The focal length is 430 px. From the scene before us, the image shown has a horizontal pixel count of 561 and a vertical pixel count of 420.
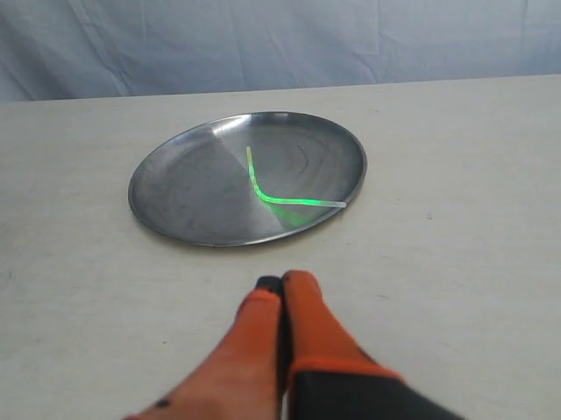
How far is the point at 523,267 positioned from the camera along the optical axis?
0.333 metres

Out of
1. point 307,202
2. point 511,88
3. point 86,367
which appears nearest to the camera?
point 86,367

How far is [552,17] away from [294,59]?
0.390m

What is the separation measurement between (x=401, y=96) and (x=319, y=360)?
1.895ft

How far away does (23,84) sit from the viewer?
869 millimetres

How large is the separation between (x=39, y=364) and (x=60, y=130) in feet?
1.383

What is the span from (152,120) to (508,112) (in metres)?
0.480

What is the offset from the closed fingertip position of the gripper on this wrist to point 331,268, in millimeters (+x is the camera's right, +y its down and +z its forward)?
(41, 30, 232)

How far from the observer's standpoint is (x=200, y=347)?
0.305 metres

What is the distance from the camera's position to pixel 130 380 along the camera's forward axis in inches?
11.43

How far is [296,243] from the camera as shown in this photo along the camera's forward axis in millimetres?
381

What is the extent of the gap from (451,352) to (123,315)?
23.9 cm

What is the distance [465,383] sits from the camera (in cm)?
26.4

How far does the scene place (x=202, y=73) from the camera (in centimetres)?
81.5

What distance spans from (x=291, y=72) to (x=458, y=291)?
1.790ft

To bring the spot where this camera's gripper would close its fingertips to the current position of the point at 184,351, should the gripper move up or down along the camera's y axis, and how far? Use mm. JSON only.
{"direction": "down", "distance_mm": 79}

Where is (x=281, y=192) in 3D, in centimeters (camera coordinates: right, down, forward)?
(0.2, 0.3, 44.5)

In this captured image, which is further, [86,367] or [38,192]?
[38,192]

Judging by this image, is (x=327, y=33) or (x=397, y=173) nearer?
(x=397, y=173)

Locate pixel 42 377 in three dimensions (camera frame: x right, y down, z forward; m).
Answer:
(-0.163, 0.129, 0.300)

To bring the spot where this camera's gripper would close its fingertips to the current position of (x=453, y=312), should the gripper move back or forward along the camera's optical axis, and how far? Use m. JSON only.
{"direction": "forward", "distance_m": 0.185}

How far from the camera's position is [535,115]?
0.521 meters

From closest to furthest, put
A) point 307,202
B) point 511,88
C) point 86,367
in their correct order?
point 86,367 < point 307,202 < point 511,88

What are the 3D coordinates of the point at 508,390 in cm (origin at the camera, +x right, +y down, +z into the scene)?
(13.5, 11.8, 25.7)

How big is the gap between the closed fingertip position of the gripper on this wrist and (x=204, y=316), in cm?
22.4

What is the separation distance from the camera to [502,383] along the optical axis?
0.261m

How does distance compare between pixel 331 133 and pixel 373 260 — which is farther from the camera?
pixel 331 133
